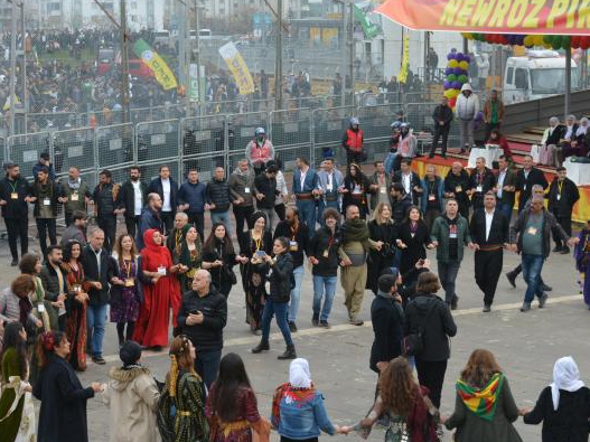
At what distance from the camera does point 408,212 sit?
18395 mm

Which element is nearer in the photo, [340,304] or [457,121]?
[340,304]

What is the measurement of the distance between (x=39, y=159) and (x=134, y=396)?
42.9 ft

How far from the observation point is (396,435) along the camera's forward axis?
8973 mm

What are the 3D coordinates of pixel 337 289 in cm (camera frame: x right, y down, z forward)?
(63, 101, 1969)

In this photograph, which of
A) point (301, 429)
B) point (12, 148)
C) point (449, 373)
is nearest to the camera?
point (301, 429)

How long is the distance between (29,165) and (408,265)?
9.24 m

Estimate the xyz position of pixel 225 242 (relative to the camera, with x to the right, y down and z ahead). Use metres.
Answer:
(-0.84, 0.26, 16.08)

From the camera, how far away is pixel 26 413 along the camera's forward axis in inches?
419

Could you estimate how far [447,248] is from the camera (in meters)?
17.0

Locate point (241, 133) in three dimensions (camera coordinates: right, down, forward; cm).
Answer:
(-112, -183, 2790)

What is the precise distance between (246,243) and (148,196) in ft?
12.6

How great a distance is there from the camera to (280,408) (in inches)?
362

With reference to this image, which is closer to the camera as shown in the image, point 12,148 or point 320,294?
point 320,294

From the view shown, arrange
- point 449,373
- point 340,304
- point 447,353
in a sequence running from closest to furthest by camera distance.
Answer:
point 447,353 → point 449,373 → point 340,304

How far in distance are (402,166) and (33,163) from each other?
6693mm

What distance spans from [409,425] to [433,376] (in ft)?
8.56

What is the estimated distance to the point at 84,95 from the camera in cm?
3539

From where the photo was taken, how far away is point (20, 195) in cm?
2103

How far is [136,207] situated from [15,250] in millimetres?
2016

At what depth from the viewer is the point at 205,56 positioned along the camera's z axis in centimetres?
3682

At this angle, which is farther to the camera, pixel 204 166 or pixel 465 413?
pixel 204 166

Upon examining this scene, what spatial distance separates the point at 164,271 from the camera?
15505 mm
